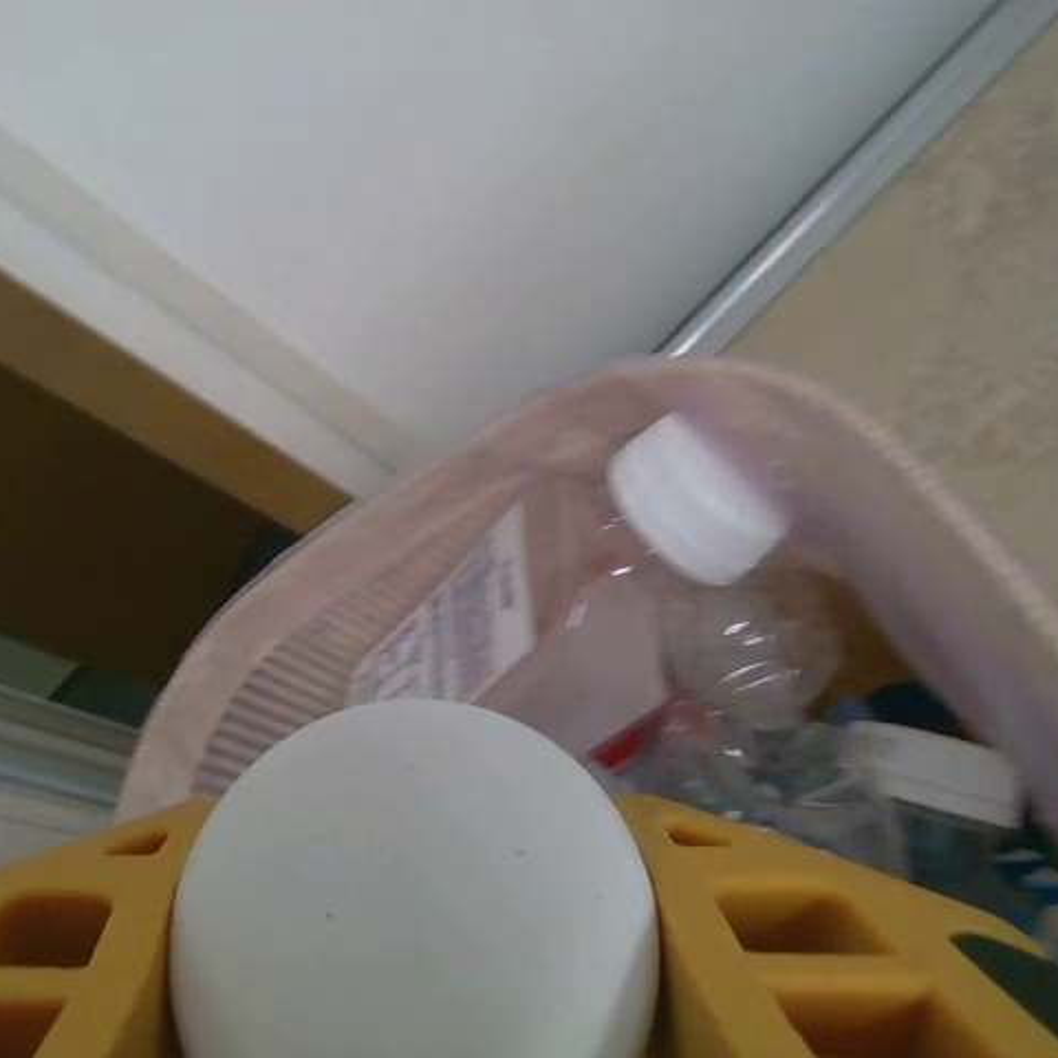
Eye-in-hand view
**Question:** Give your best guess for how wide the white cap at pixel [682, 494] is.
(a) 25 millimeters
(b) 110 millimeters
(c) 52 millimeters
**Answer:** (a) 25 millimeters

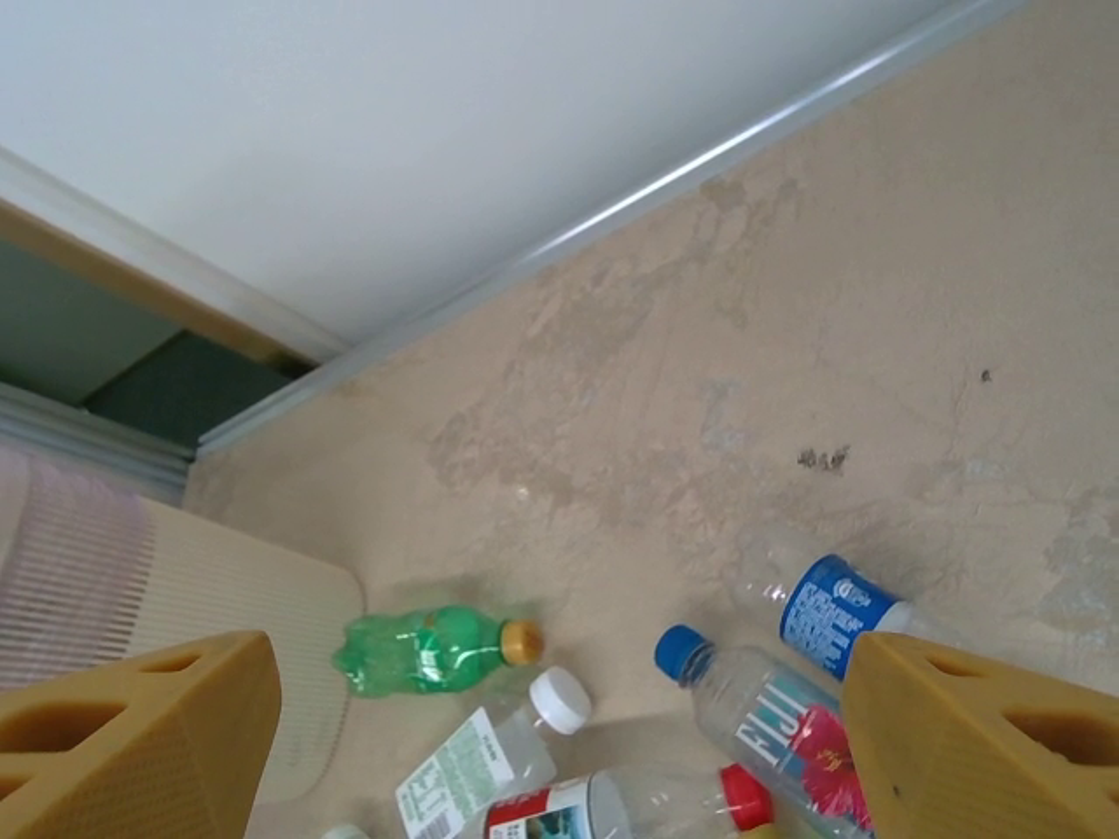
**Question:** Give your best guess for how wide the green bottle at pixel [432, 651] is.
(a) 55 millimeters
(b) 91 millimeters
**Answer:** (a) 55 millimeters

